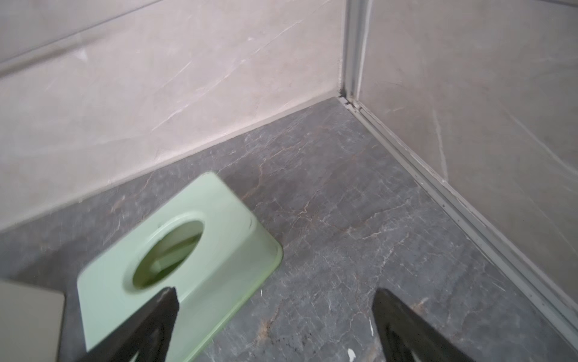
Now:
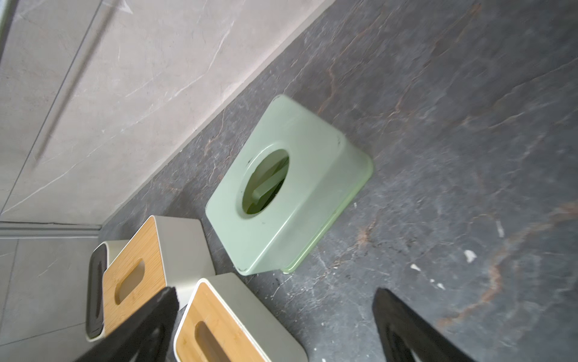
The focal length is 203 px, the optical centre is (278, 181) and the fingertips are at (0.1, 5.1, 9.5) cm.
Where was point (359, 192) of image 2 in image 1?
[267, 279]
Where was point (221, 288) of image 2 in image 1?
out of view
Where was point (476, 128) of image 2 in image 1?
[355, 237]
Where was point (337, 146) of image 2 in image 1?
[248, 228]
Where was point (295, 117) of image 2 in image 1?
[218, 192]
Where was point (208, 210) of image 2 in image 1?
[80, 279]
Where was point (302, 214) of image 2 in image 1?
[201, 295]
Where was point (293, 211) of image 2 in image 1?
[191, 289]
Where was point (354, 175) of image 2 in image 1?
[263, 260]
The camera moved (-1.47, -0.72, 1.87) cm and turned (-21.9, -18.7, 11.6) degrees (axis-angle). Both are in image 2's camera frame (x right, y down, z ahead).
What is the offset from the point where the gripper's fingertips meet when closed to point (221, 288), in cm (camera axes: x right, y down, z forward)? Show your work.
Match in image 1: out of view, so can't triangulate
Depth by eye ≈ 29.0 cm
Right of the camera ≈ -8.2 cm
Down from the camera ≈ 14.2 cm
Offset = (right, down, depth) − fingertips = (-8.2, 14.2, 29.0) − (0.1, 5.1, 9.5) = (-8.3, 9.1, 19.5) cm
If I closed now, would that point be between the fingertips? no
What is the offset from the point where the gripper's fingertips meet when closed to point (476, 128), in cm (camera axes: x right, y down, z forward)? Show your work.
Match in image 1: (355, 237)
Lens distortion: small
With the camera's turn undone = (355, 237) rotated by (21.9, 18.7, -11.6) degrees = (447, 134)
Parallax in x = 447 − 476 = -29 px
Pixels from centre = 447 − 278 = 169 px
Depth = (focal length × move right − pixels from centre × move ahead) / parallax = (203 × (-1.47) − 169 × 1.87) / (-29) = (-298.41 − 316.03) / (-29) = -614.44 / (-29) = 21.2 cm
Right of the camera ≈ 20.8 cm
Down from the camera ≈ -5.1 cm
Offset = (right, down, depth) − fingertips = (20.8, -5.1, 21.2) − (0.1, 5.1, 9.5) = (20.7, -10.2, 11.7) cm
If I closed now, would that point be between the fingertips? no
